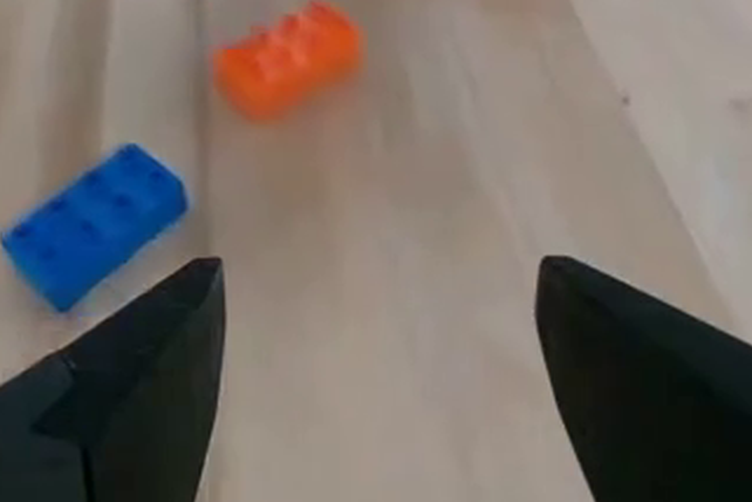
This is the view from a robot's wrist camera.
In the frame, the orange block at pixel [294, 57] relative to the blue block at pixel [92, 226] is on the right.
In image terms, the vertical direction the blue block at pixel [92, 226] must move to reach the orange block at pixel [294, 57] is up.
